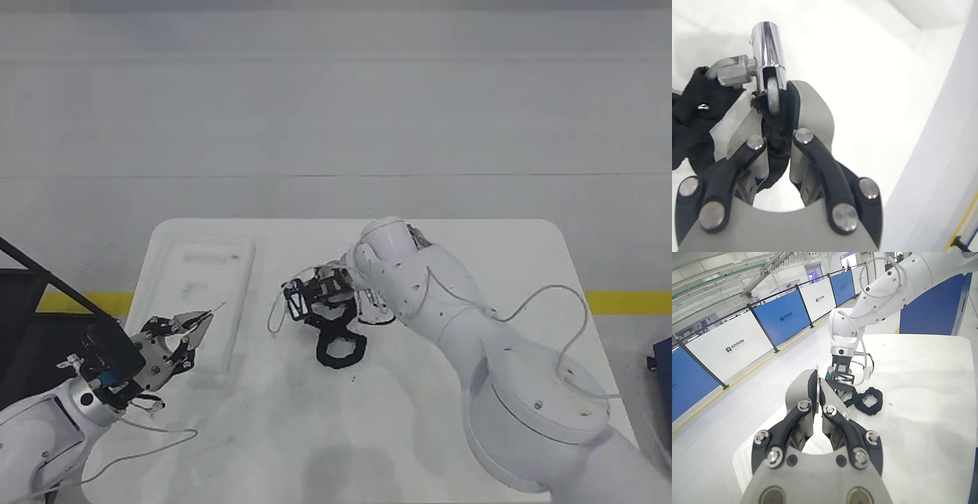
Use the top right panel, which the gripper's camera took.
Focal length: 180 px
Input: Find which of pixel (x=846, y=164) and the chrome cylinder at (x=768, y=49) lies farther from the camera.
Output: pixel (x=846, y=164)
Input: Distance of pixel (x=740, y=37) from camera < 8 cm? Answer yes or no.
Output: no
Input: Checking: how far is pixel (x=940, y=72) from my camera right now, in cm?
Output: Estimated at 27.1 cm.
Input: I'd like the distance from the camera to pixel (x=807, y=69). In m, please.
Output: I'd say 0.172 m.
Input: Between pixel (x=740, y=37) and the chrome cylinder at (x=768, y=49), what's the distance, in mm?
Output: 65 mm or so.
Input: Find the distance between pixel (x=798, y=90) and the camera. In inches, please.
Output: Around 3.9 in.
